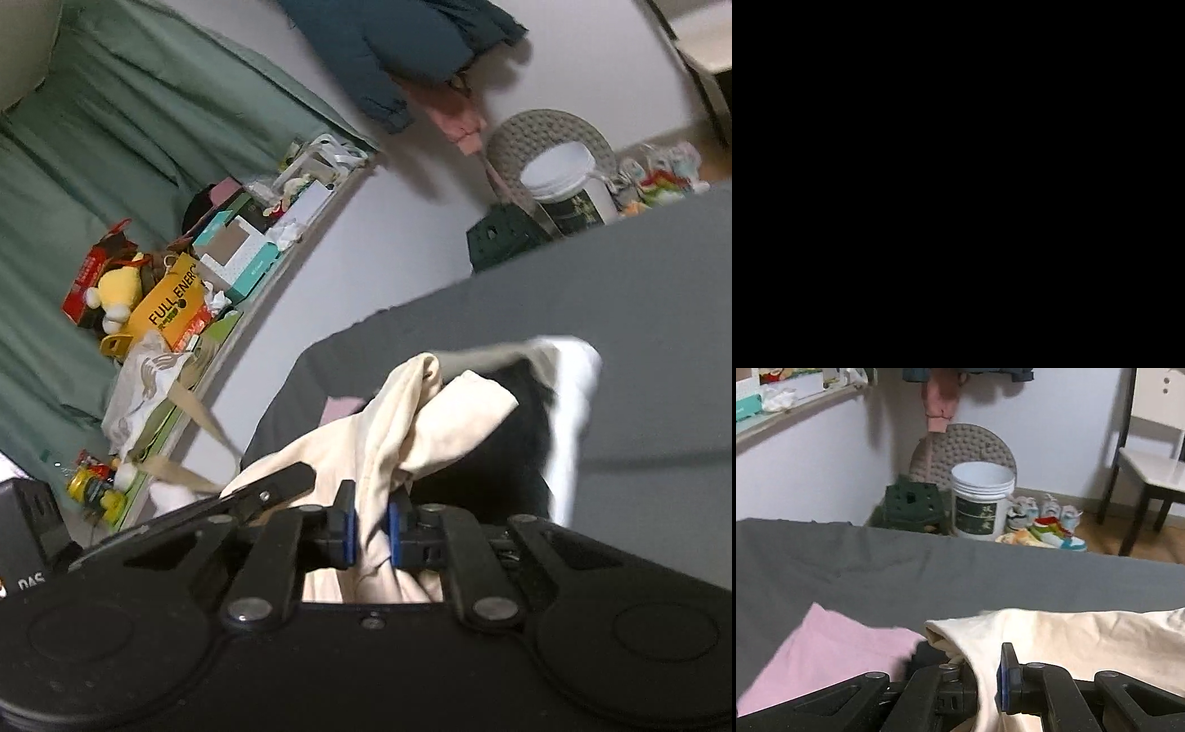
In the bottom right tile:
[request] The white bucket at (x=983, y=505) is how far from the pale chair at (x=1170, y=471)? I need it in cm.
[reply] I get 80.1 cm.
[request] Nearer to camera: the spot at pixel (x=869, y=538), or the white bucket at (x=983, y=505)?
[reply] The spot at pixel (x=869, y=538) is the nearer one.
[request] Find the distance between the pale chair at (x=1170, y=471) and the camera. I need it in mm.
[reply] The camera is 1168 mm from the pale chair at (x=1170, y=471).
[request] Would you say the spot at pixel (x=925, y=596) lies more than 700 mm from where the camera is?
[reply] nope
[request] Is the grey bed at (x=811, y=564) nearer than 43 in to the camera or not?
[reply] yep
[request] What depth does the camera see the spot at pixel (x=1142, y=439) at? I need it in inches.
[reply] The spot at pixel (x=1142, y=439) sits about 52.5 in away.
